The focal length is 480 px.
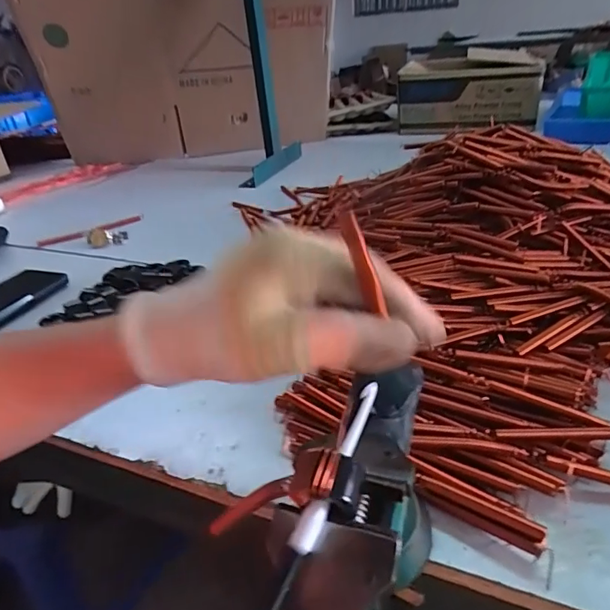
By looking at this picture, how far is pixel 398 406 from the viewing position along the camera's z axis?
24.4 cm

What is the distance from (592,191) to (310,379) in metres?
0.344

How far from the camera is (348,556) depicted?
0.595ft

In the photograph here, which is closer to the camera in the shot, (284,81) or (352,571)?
(352,571)

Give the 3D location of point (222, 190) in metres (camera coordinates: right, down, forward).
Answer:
(-0.180, -0.250, 1.035)

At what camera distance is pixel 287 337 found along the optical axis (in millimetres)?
213

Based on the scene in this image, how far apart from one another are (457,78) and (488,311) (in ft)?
2.834

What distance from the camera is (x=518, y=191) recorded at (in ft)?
1.595

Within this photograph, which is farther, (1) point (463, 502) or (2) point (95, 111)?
(2) point (95, 111)

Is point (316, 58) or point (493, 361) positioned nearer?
point (493, 361)

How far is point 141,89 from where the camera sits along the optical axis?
3.430 feet

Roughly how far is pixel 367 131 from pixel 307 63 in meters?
0.261

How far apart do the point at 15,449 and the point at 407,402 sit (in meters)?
0.236

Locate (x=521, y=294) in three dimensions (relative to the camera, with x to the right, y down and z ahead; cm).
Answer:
(18.4, -0.9, 40.4)

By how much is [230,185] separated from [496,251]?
0.704m

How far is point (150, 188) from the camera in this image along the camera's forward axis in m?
1.046

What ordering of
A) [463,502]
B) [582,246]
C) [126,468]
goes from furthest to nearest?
1. [582,246]
2. [126,468]
3. [463,502]

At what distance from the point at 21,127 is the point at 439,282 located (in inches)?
83.95

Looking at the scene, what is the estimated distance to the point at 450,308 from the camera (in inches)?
15.58

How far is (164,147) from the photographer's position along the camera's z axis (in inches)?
46.73

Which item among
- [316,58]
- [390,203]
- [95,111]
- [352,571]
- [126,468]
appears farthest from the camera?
[95,111]

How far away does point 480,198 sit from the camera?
489 mm

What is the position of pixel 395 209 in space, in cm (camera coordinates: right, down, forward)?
(10.3, -10.8, 53.9)
